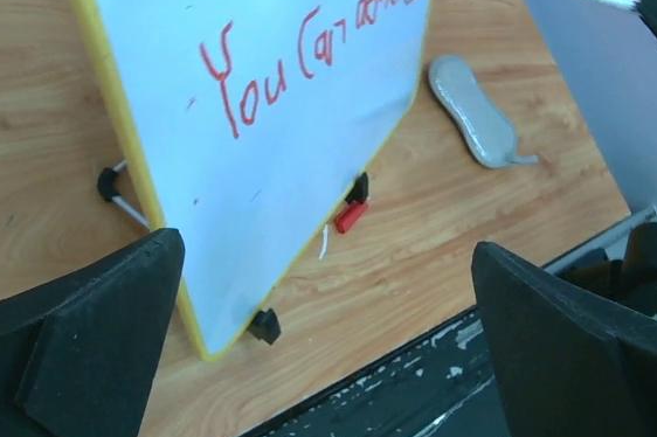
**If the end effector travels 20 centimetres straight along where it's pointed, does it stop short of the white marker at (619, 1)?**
Yes.

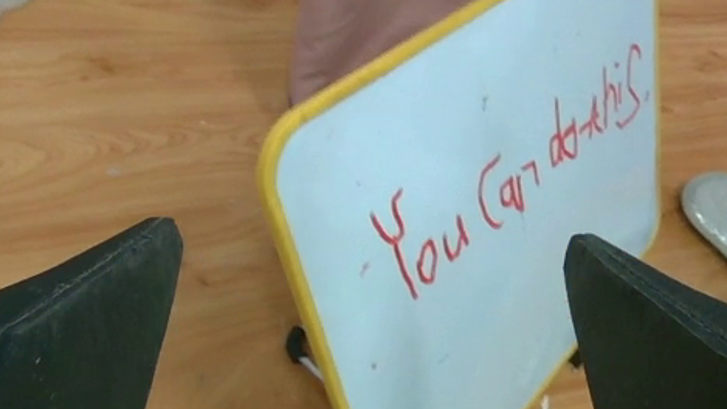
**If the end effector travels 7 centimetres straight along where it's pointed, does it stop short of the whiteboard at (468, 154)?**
Yes.

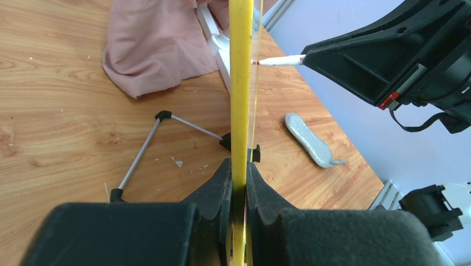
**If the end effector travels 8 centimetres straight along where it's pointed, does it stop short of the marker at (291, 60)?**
Yes.

